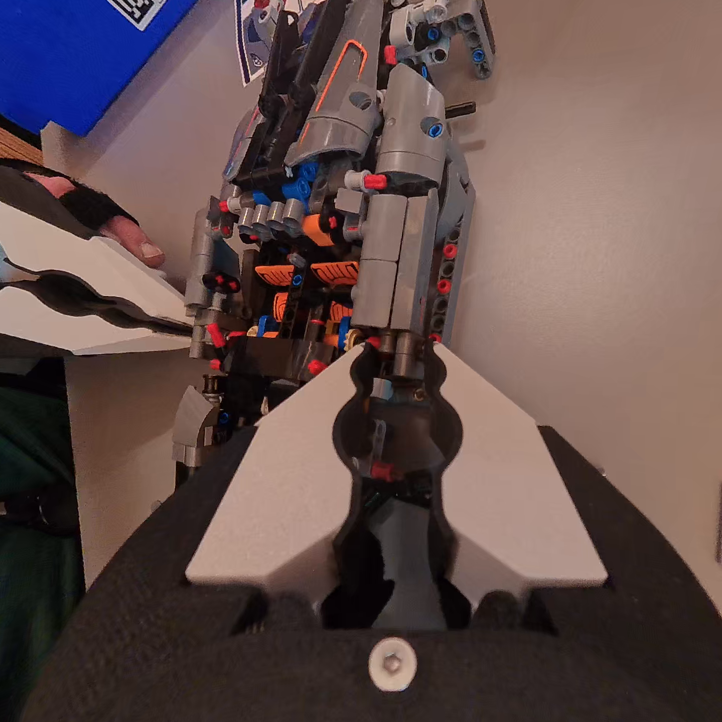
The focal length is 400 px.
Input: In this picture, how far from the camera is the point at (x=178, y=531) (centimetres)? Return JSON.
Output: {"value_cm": 7.1}
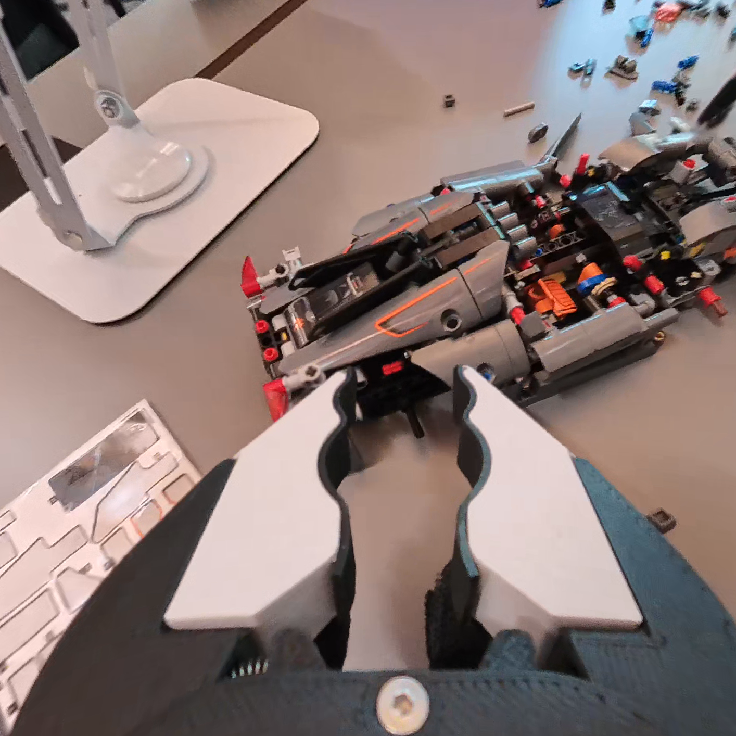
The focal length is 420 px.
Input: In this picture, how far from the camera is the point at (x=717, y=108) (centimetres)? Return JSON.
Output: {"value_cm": 23.5}
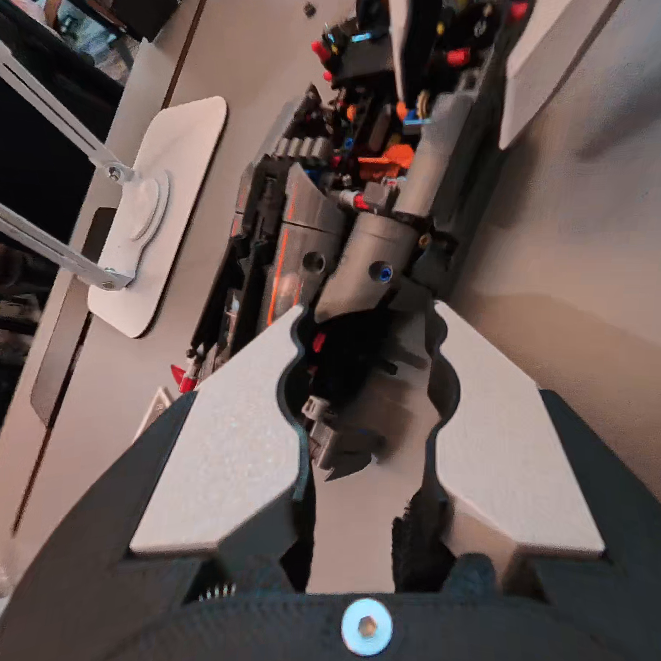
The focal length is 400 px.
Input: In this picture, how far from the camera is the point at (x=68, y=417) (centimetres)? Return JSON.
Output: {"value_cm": 43.5}
